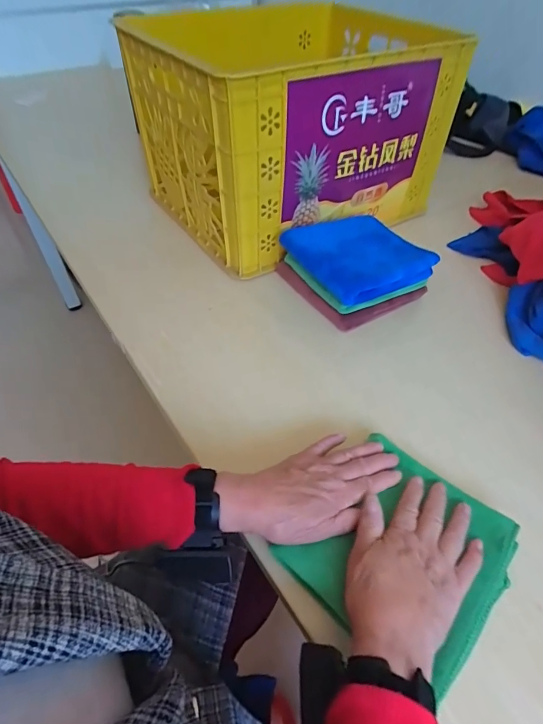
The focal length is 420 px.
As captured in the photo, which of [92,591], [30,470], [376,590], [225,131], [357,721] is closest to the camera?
[92,591]

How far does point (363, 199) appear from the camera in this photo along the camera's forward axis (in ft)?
2.455

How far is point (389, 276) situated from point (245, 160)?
10.14 inches

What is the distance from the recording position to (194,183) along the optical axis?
2.319ft

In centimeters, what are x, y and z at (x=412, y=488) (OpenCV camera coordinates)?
(13.9, 12.5, 40.6)

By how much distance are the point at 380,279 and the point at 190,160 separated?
369 mm

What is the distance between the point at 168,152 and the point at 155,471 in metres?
0.646

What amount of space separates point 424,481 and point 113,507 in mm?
298

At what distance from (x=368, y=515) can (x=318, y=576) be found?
0.068 m

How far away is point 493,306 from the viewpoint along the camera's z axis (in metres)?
0.660

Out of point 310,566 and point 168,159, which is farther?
point 168,159

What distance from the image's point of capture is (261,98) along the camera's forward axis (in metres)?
0.532

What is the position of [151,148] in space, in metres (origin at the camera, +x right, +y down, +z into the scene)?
(-0.234, -0.419, 0.820)

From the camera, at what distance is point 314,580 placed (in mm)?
354

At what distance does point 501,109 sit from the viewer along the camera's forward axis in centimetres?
125.6

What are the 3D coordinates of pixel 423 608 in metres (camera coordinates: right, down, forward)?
(0.117, 0.190, 0.316)

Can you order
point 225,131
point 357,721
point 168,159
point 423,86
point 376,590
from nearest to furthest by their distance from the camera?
point 357,721 < point 376,590 < point 225,131 < point 423,86 < point 168,159

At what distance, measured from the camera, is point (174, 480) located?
0.372 metres

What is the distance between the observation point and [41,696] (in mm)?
171

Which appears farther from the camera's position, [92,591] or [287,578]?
[287,578]

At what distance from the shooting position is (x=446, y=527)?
0.373 metres

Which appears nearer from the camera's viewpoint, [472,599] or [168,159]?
[472,599]

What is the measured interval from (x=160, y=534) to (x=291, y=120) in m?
0.543
